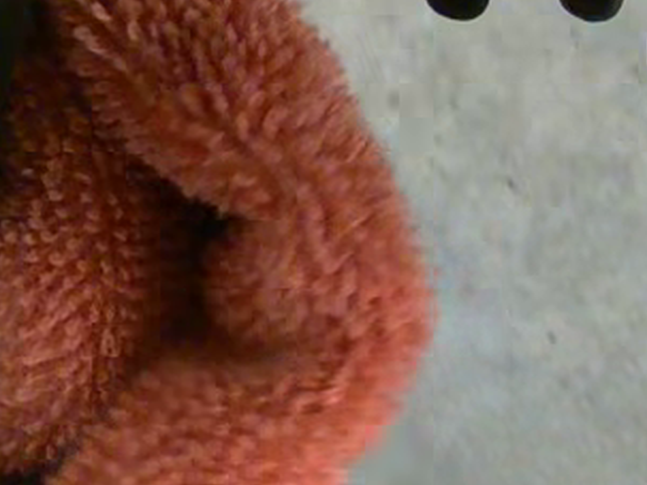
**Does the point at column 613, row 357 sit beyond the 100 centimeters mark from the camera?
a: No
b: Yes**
a

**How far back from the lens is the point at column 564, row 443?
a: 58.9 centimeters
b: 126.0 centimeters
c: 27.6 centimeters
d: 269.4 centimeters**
a

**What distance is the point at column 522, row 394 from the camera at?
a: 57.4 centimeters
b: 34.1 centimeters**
a

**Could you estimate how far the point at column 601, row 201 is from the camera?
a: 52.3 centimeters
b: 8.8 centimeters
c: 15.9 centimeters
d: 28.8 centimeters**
a

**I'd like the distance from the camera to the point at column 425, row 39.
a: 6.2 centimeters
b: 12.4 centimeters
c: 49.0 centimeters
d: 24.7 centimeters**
c

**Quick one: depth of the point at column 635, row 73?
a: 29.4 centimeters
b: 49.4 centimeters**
b

